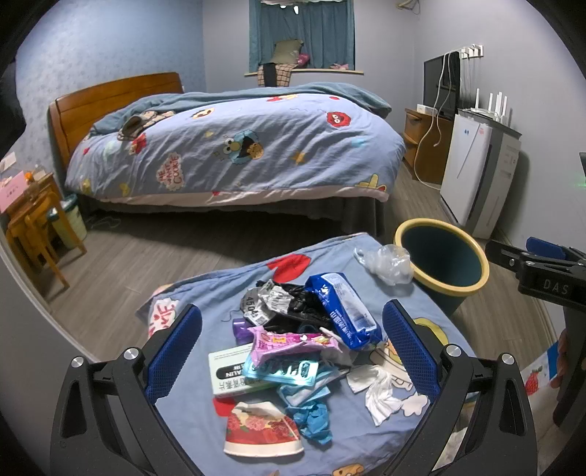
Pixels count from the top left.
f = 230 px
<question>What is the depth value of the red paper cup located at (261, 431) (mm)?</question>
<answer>201 mm.</answer>
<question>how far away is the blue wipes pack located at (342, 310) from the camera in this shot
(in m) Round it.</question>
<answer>0.31 m.</answer>
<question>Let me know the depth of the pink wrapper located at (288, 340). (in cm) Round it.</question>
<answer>28 cm.</answer>
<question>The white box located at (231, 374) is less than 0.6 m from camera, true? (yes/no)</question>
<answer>Yes.</answer>
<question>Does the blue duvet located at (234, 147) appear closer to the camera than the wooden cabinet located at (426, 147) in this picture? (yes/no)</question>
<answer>Yes.</answer>
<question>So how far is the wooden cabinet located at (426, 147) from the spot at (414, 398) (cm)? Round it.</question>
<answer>152 cm.</answer>
